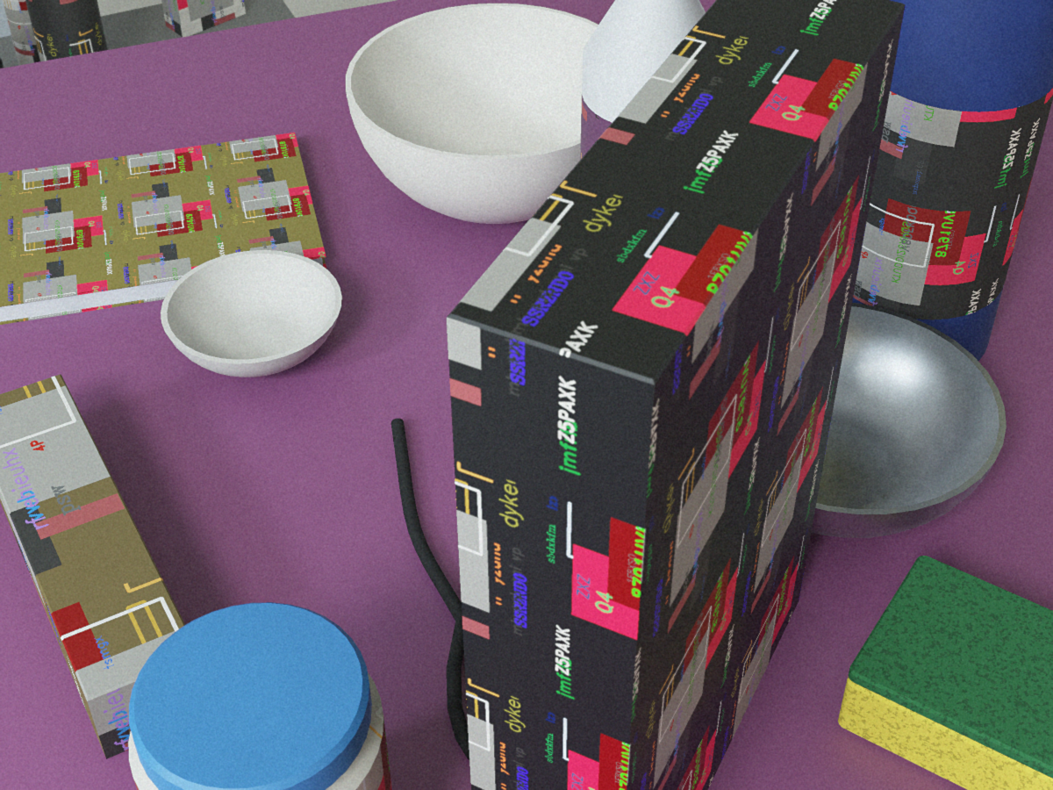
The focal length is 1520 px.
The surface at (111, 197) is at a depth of 85.4 cm.
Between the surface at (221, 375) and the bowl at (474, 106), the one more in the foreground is the surface at (221, 375).
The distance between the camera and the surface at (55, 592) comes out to 60.8 cm.
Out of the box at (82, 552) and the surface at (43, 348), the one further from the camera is the surface at (43, 348).
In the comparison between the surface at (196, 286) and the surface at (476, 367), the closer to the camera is the surface at (476, 367).
